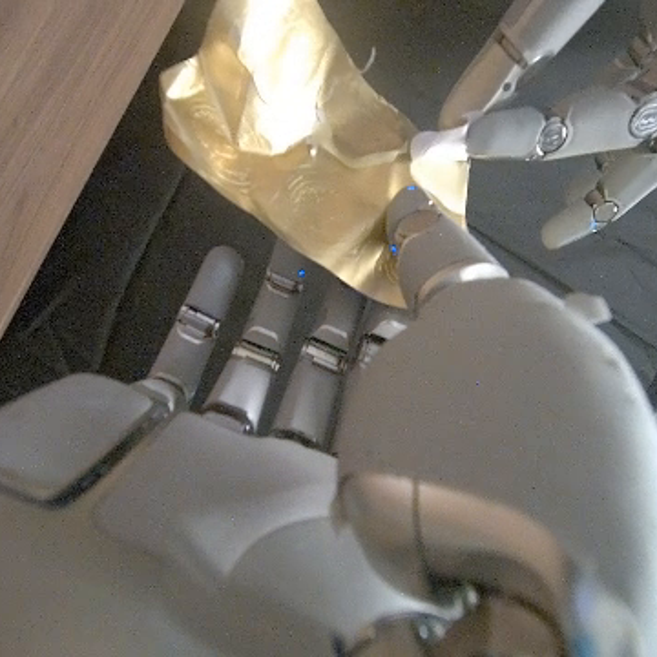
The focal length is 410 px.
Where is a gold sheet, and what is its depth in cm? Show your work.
Location: (285, 148)
Opposite edges: (260, 219), (364, 80)
Size in pixels = √((364 − 260)² + (219 − 80)²) = 174 px
Physical size ≈ 5.6 cm
Distance = focal length × physical size ÷ size in pixels = 410 × 5.6 ÷ 174 = 13.2 cm
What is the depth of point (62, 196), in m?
0.46
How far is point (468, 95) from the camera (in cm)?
14.2
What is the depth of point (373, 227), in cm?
13.3
